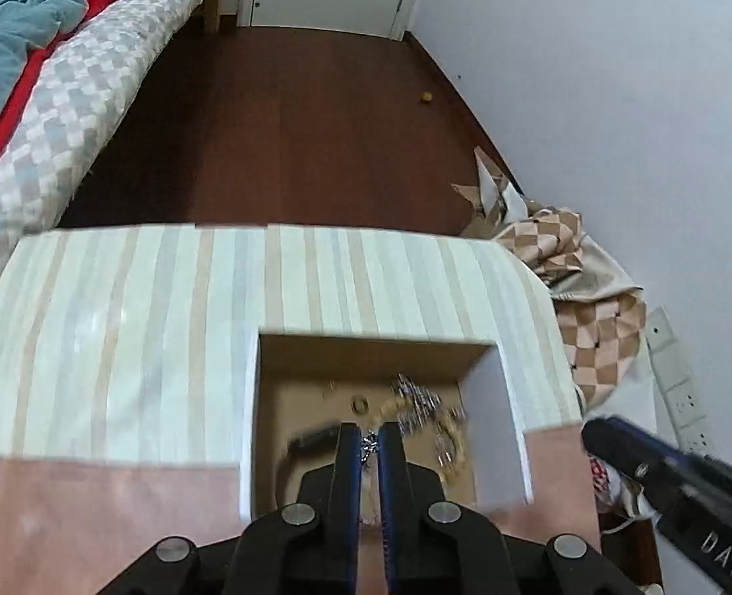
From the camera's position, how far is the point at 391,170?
1.251 meters

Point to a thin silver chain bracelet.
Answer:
(368, 446)

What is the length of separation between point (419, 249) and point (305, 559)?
375 millimetres

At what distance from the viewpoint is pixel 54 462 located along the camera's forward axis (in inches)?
8.67

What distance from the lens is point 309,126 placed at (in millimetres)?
1297

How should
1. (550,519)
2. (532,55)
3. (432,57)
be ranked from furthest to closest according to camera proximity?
(432,57)
(532,55)
(550,519)

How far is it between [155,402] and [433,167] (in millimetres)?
1233

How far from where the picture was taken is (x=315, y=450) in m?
0.274

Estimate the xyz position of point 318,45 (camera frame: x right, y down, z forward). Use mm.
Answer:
(-235, -1281, 1759)

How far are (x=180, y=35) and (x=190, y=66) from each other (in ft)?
1.512

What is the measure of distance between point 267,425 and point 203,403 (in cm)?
5.3

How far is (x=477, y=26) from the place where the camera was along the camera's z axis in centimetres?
134.3

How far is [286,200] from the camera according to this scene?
1.072 metres

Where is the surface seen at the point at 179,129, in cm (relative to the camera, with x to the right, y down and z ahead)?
(-61.3, -56.5, 115.7)

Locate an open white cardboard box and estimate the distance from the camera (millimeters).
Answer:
(497, 408), 278 millimeters

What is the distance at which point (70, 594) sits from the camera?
0.168m

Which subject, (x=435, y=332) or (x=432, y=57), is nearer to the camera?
(x=435, y=332)

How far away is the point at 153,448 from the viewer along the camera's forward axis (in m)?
0.252

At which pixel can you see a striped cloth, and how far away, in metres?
(132, 329), 0.299 metres

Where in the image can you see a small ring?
(359,405)

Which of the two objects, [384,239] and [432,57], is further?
[432,57]
